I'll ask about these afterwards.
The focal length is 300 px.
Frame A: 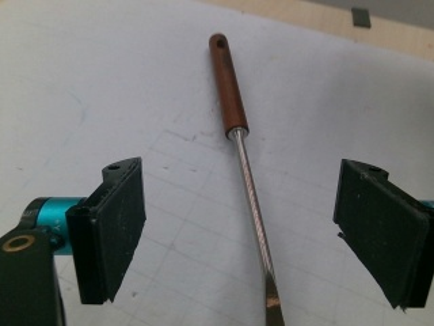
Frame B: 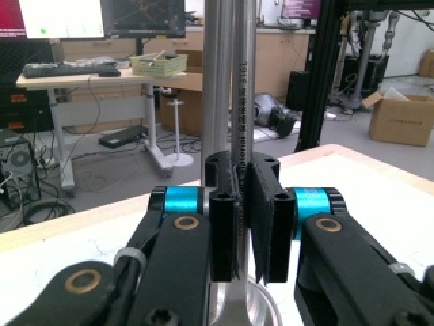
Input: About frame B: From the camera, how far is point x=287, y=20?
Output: 3435 mm
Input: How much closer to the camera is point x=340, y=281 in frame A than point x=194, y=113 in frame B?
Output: 2248 mm
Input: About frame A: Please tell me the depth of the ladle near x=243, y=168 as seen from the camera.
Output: 195 mm
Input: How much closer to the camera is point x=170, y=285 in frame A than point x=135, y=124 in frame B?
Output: 2378 mm
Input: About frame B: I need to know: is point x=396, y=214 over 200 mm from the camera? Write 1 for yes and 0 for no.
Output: 1
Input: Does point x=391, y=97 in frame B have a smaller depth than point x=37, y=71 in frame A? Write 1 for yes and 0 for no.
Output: 0
